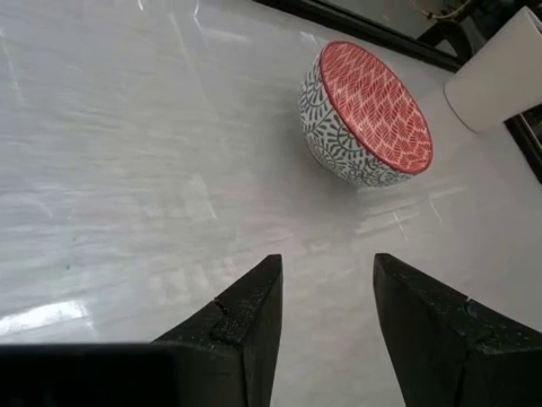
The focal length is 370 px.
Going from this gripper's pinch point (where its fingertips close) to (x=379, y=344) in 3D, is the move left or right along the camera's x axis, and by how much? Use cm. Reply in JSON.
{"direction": "right", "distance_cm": 5.9}

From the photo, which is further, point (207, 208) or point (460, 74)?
point (460, 74)

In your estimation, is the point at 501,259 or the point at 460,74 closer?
the point at 501,259

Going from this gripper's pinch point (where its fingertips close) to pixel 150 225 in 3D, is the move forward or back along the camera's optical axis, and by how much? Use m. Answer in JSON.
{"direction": "forward", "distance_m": 0.088}

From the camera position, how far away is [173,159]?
0.729 ft

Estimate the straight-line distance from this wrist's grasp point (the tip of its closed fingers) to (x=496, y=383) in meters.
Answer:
0.061

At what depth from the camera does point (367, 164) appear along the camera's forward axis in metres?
0.243

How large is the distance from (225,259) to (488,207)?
40.0cm

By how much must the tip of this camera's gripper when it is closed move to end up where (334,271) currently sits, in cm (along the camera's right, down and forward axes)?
(2.8, 2.8, 14.8)

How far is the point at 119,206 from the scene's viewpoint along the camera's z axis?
0.191 m

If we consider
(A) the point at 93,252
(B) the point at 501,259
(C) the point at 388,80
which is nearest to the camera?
(A) the point at 93,252

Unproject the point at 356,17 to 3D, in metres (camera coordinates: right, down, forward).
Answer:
(0.103, -0.223, 0.432)

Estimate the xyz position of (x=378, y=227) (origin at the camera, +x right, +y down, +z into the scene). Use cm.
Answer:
(9.3, 2.1, 30.8)

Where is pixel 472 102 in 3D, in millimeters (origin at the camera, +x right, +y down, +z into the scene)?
(298, -150, 520)

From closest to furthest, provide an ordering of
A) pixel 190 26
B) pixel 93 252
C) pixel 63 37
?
pixel 93 252 → pixel 63 37 → pixel 190 26

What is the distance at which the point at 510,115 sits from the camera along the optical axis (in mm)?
524

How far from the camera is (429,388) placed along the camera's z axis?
7.0cm

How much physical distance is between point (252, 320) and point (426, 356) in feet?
0.119

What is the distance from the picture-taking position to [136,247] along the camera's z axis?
187 millimetres

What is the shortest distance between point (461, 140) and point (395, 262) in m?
0.487

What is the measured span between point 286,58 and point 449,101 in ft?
1.091

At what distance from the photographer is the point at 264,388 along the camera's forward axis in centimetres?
7.7

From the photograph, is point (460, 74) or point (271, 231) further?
point (460, 74)

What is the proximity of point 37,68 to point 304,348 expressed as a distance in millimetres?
213

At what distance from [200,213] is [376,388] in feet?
0.527

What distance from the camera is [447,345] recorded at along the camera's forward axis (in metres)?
0.063

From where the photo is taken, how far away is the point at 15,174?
17.1cm
